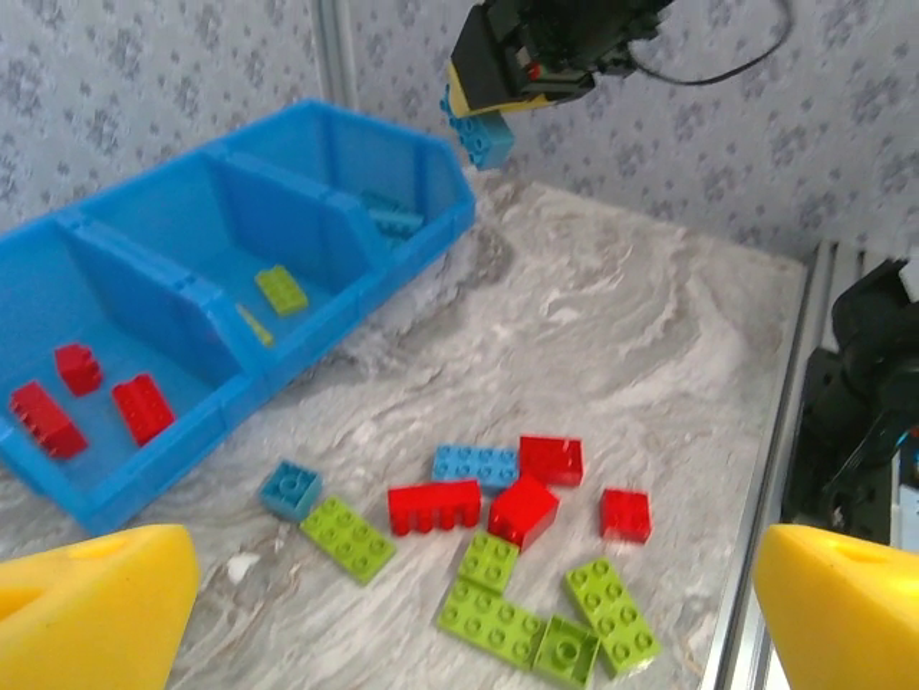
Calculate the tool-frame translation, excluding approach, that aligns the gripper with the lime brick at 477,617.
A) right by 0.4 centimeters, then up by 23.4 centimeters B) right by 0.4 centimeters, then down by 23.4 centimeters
B
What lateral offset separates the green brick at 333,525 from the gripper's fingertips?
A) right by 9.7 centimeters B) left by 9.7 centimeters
B
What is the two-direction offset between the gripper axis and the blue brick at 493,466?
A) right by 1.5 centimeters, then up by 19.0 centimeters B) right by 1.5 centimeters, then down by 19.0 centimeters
B
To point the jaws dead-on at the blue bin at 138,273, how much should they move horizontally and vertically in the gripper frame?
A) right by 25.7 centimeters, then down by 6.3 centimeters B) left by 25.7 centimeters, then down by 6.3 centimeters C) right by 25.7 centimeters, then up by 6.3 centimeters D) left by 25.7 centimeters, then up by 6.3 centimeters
B
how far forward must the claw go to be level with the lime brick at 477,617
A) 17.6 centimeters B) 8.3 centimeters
A
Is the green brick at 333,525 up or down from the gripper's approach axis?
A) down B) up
A
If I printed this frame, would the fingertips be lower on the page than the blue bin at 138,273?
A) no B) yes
B
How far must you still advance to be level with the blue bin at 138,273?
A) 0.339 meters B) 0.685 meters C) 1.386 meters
A
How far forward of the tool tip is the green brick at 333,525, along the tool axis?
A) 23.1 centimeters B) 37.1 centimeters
A
